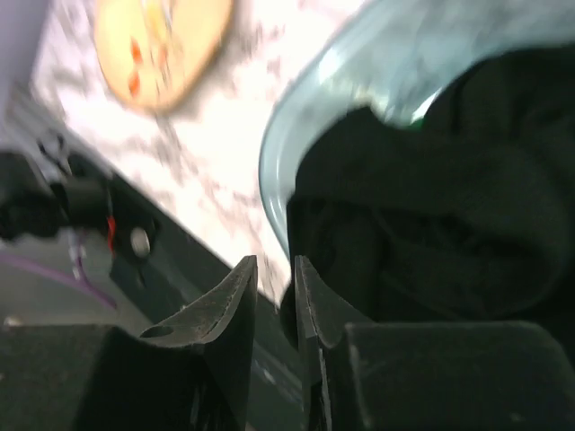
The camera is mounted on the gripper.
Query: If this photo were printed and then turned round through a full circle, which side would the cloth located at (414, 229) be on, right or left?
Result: Right
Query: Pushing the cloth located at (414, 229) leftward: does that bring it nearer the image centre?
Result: Yes
